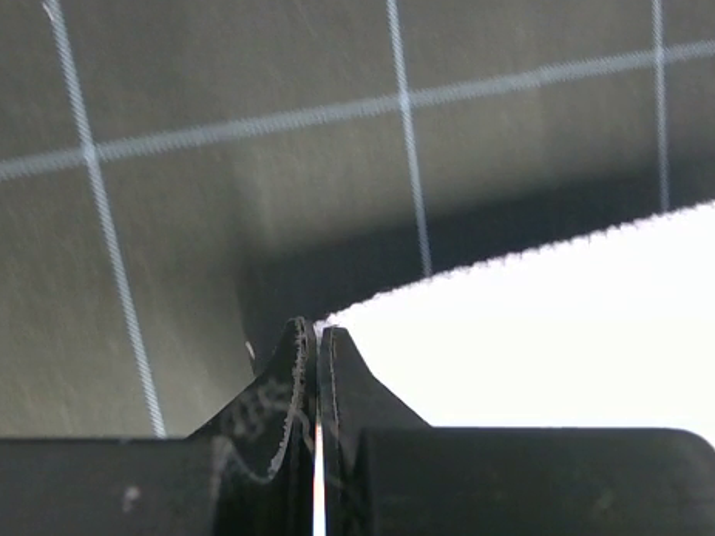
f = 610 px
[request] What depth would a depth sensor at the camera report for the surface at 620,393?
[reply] About 267mm from the camera.
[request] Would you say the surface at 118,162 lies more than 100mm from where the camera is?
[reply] yes
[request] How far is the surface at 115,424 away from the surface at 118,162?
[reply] My estimate is 85mm.
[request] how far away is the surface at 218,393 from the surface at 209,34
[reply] Roughly 117mm in a straight line.
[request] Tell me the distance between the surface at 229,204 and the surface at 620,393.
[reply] 186mm
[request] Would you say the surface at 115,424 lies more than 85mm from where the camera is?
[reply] yes
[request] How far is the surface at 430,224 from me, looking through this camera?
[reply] Around 220mm.
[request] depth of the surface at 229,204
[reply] 196mm or so.
